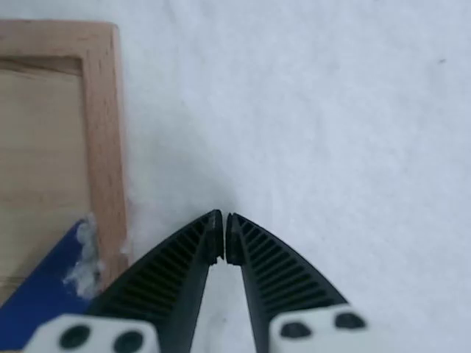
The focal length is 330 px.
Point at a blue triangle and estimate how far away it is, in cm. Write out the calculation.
Pixel: (44, 293)
Edges: (28, 276), (68, 312)
Size in the image = √((68 − 28)² + (312 − 276)²) = 54 px
Real size ≈ 1.8 cm
Depth = focal length × real size ÷ size in the image = 330 × 1.8 ÷ 54 = 11.0 cm
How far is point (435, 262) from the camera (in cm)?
14.2
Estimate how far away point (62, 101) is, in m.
0.098
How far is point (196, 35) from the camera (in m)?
0.107
